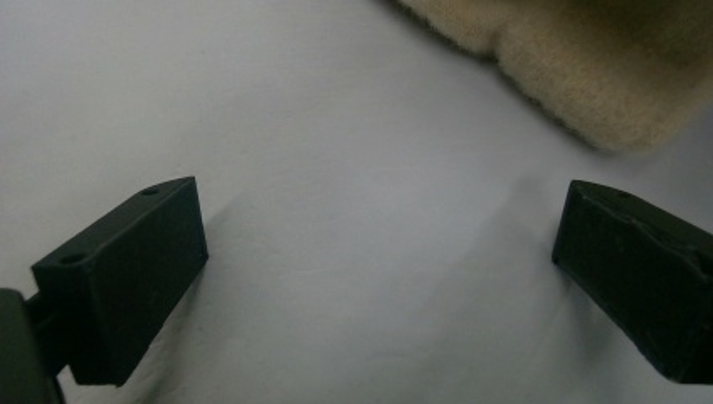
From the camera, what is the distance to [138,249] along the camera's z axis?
0.065 meters

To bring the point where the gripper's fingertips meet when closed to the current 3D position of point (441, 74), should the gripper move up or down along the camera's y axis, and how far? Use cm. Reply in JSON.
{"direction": "up", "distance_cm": 4.6}

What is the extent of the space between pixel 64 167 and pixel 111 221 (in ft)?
0.194

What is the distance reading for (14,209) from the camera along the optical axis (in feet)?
0.331

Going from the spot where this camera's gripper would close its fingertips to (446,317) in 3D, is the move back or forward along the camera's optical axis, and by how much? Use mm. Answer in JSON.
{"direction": "back", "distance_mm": 20}

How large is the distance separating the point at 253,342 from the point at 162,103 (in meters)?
0.080

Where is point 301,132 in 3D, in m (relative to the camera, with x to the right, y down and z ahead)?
(-0.017, -0.022, 0.113)

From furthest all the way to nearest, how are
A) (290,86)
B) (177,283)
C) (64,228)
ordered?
(290,86), (64,228), (177,283)

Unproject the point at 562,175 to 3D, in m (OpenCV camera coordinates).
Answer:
(0.062, -0.008, 0.110)

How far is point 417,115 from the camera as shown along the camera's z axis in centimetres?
11.7

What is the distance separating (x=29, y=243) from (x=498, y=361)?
0.125 meters

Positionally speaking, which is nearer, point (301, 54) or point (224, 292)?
point (224, 292)

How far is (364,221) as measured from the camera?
10.2 centimetres

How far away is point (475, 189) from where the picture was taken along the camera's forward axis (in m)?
0.107

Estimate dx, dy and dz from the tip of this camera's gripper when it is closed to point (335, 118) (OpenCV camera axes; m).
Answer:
(-0.017, -0.028, 0.004)

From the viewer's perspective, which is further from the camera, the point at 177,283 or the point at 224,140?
the point at 224,140

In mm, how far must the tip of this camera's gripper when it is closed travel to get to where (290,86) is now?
52

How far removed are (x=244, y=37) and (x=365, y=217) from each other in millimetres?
80

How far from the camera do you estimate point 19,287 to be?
93 millimetres

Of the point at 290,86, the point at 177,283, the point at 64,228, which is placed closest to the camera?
the point at 177,283

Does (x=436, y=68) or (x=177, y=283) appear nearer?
(x=177, y=283)

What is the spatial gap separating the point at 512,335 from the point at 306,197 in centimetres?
6.5

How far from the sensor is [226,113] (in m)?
0.115

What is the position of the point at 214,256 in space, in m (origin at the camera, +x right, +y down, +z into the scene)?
(-0.038, 0.014, 0.097)

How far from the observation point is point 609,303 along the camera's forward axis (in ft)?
0.235

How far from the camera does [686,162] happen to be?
0.372 ft

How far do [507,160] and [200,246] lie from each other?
0.090m
